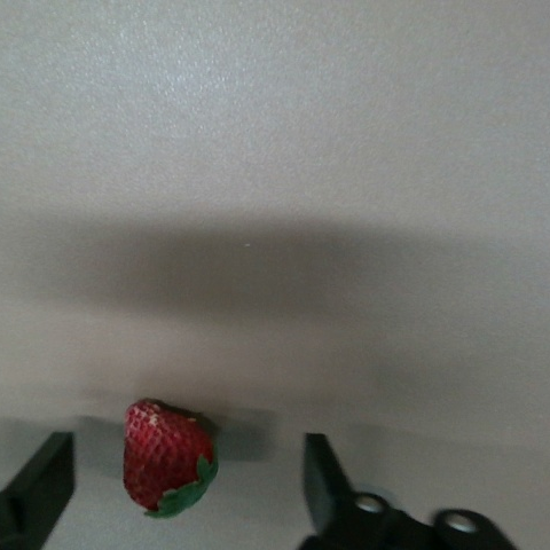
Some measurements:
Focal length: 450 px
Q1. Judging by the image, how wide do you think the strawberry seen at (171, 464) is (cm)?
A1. 3.0 cm

